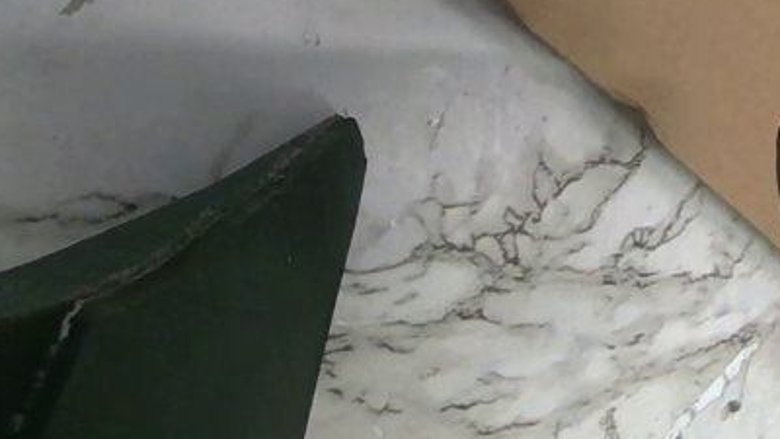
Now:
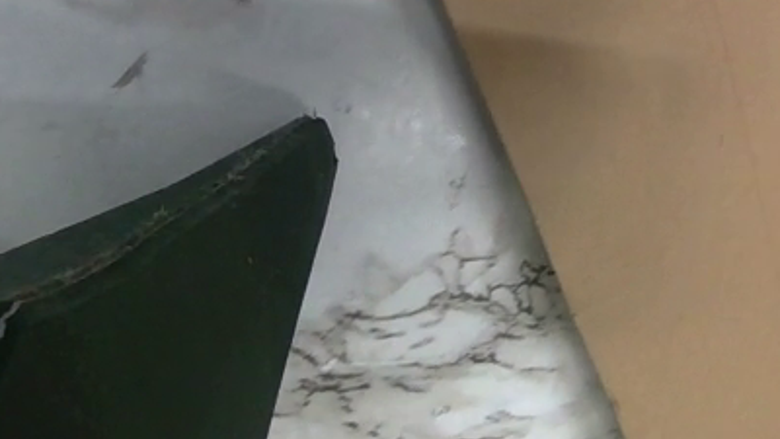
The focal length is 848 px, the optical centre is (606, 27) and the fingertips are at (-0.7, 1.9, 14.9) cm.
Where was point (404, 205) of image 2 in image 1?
[381, 148]
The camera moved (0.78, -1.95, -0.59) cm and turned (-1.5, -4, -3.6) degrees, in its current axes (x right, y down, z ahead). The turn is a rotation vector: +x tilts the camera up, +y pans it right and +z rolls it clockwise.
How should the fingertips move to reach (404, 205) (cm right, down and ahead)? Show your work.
In image 1: (381, 148)
Lens distortion: small
Corrected for the turn = (381, 148) rotated by (1.5, 4, 3.6) degrees = (438, 111)
Shift in y = 111 - 205 = -94 px
Pixels from centre = 111 - 27 = 84 px
Depth = (focal length * move down - pixels from centre * move ahead) / shift = (848 * (-1.95) - 84 * (-0.59)) / (-94) = (-1653.6 - (-49.56)) / (-94) = -1604.04 / (-94) = 17.1 cm
Right of the camera = (x - centre x) * depth / focal length = (404 - 606) * 17.1 / 848 = -4.1 cm
Down from the camera = (y - centre y) * depth / focal length = (205 - 27) * 17.1 / 848 = 3.6 cm
Offset = (right, down, depth) - fingertips = (-4.1, 3.6, 17.1) - (-0.7, 1.9, 14.9) = (-3.4, 1.7, 2.2) cm
Between the fingers? no
